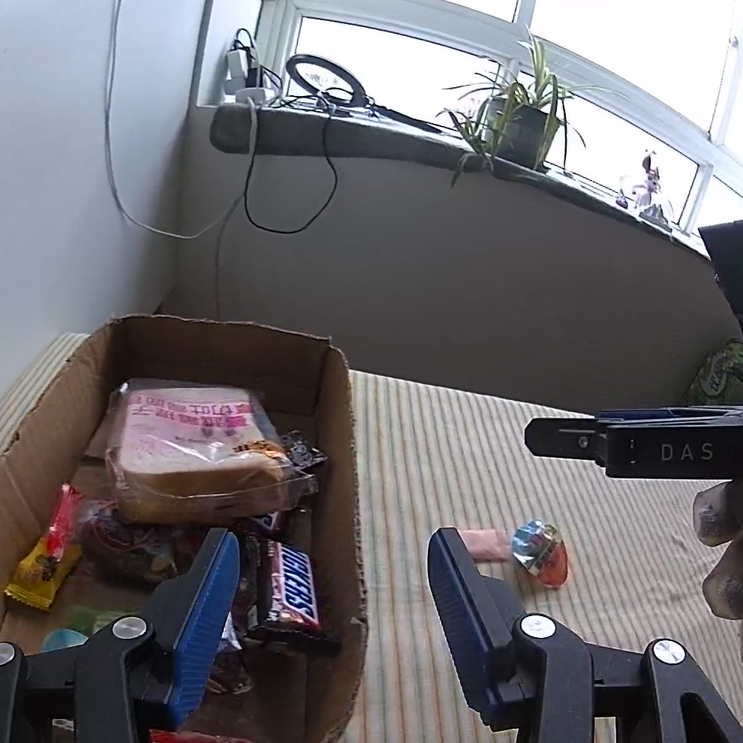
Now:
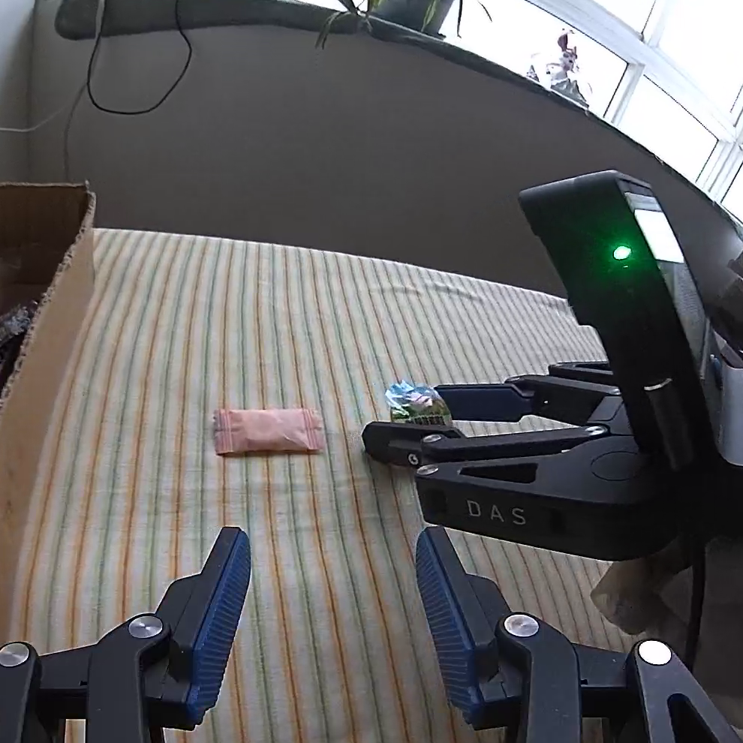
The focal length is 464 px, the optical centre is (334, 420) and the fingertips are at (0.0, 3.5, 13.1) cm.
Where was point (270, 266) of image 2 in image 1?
[450, 409]
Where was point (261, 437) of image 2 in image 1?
[472, 549]
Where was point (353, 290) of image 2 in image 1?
[511, 432]
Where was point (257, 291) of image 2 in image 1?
[446, 432]
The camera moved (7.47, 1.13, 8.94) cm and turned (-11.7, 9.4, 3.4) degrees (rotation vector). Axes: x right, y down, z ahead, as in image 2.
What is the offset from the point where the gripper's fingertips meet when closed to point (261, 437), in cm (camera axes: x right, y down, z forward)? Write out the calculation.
In image 1: (472, 549)
Lens distortion: too large to triangulate
Depth ≈ 20.1 cm
Right of the camera = (x − centre x) × depth / focal length = (261 − 334) × 20.1 / 464 = -3.2 cm
Down from the camera = (y − centre y) × depth / focal length = (437 − 420) × 20.1 / 464 = 0.7 cm
Offset = (right, down, depth) − fingertips = (-3.2, 0.7, 20.1) − (0.0, 3.5, 13.1) = (-3.2, -2.8, 7.0) cm
Between the fingers? no
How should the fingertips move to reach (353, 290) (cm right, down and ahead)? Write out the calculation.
In image 1: (511, 432)
Lens distortion: too large to triangulate
Depth ≈ 30.4 cm
Right of the camera ≈ 1.3 cm
Down from the camera ≈ -8.7 cm
Offset = (right, down, depth) − fingertips = (1.3, -8.7, 30.4) − (0.0, 3.5, 13.1) = (1.3, -12.2, 17.3) cm
Between the fingers? no
